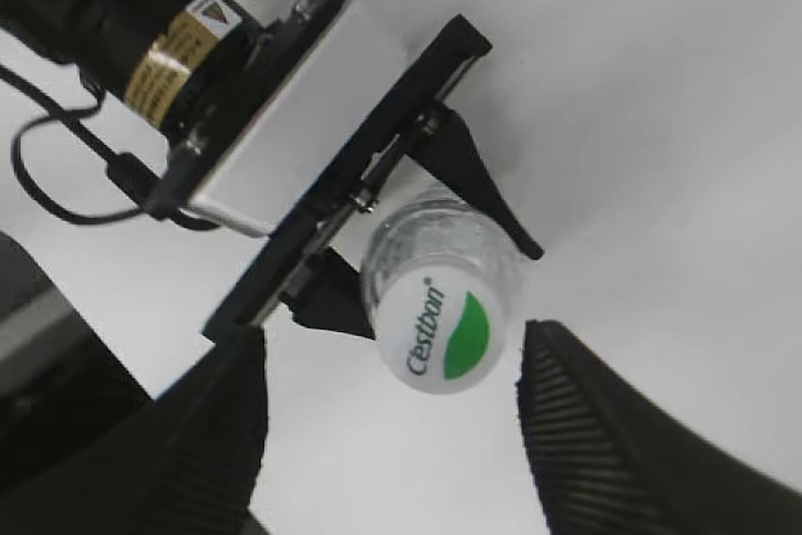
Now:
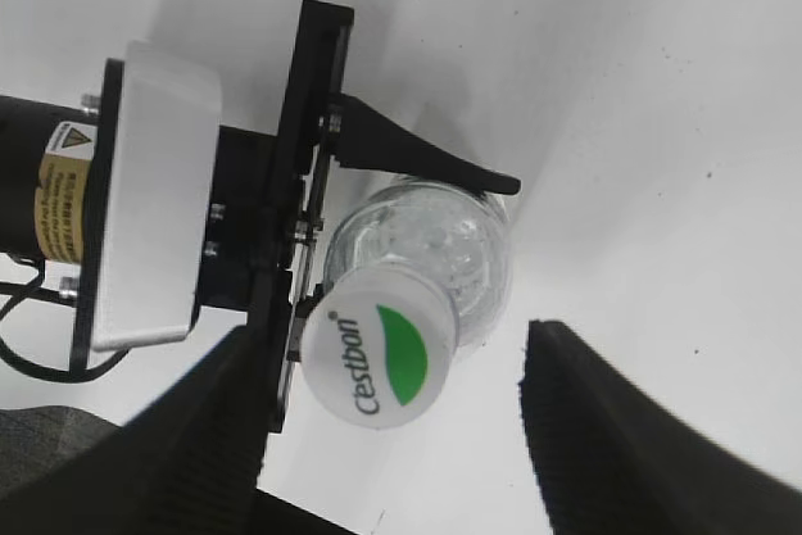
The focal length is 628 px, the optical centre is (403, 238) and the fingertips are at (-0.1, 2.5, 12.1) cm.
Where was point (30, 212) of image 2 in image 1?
[142, 51]
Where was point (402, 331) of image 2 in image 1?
[476, 321]
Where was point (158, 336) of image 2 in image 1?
[244, 224]
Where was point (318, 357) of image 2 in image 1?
[397, 307]
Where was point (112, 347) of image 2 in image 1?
[204, 211]
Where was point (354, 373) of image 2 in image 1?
[419, 336]
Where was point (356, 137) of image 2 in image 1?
[443, 149]
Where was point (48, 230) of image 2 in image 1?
[147, 76]
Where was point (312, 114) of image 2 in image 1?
[415, 109]
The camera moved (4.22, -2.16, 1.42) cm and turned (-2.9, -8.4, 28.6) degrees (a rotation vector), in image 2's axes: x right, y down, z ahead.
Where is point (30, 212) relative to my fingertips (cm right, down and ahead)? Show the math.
Same point in image 1: (142, 51)
Lens distortion: small
Without the rotation = (142, 51) rotated by (2.9, 8.4, -28.6) degrees = (178, 149)
Disparity in x = 178 - 30 = 148 px
Pixels from centre = 178 - 403 = -225 px
Depth = (focal length * move right - pixels from centre * move ahead) / disparity = (628 * 4.22 - (-225) * 1.42) / 148 = (2650.16 - (-319.5)) / 148 = 2969.66 / 148 = 20.1 cm
Right of the camera = (x - centre x) * depth / focal length = (30 - 403) * 20.1 / 628 = -11.9 cm
Down from the camera = (y - centre y) * depth / focal length = (212 - 238) * 20.1 / 628 = -0.8 cm
Offset = (right, down, depth) - fingertips = (-11.9, -0.8, 20.1) - (-0.1, 2.5, 12.1) = (-11.8, -3.3, 8.0) cm
Would the fingertips close on that exact spot? no
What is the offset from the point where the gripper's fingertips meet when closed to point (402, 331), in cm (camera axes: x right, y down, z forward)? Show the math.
Same point in image 1: (476, 321)
Lens distortion: small
Without the rotation = (476, 321) rotated by (2.9, 8.4, -28.6) degrees = (592, 223)
Disparity in x = 592 - 402 = 190 px
Pixels from centre = 592 - 403 = 189 px
Depth = (focal length * move right - pixels from centre * move ahead) / disparity = (628 * 4.22 - 189 * 1.42) / 190 = (2650.16 - 268.38) / 190 = 2381.78 / 190 = 12.5 cm
Right of the camera = (x - centre x) * depth / focal length = (402 - 403) * 12.5 / 628 = 0.0 cm
Down from the camera = (y - centre y) * depth / focal length = (331 - 238) * 12.5 / 628 = 1.9 cm
Offset = (right, down, depth) - fingertips = (0.0, 1.9, 12.5) - (-0.1, 2.5, 12.1) = (0.1, -0.6, 0.4) cm
Would the fingertips close on that exact spot? maybe
